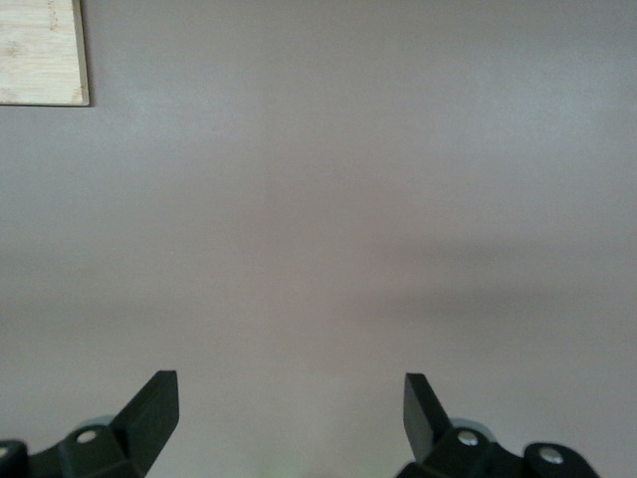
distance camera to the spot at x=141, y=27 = 49.8 cm
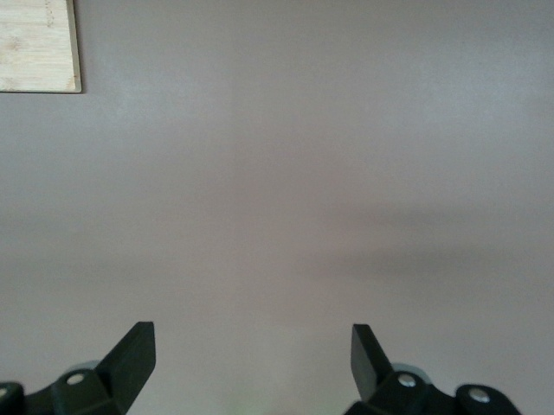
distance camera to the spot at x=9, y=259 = 57.3 cm
